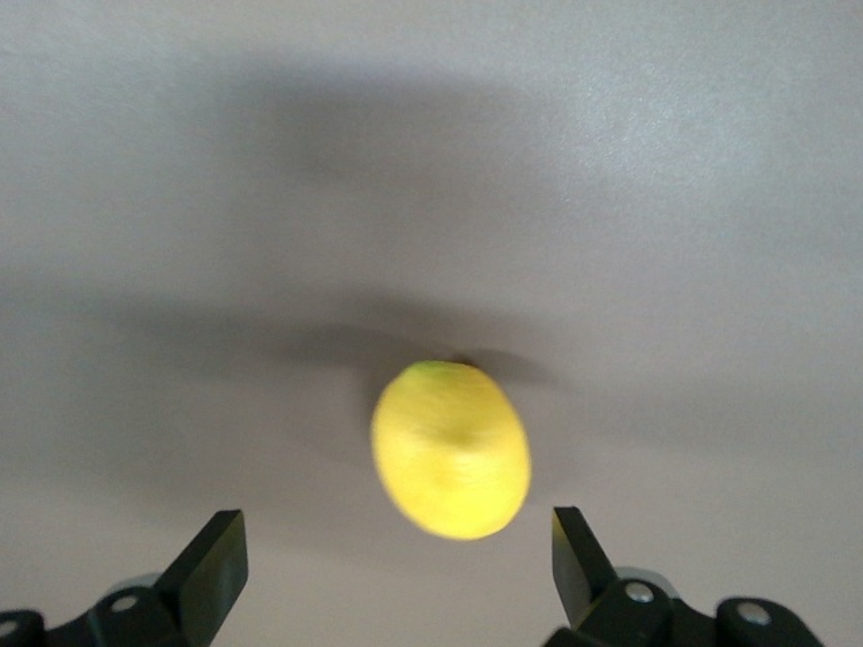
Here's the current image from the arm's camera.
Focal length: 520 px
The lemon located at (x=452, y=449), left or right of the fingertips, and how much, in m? right 0.017
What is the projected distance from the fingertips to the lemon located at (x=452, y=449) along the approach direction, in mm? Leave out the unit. 26
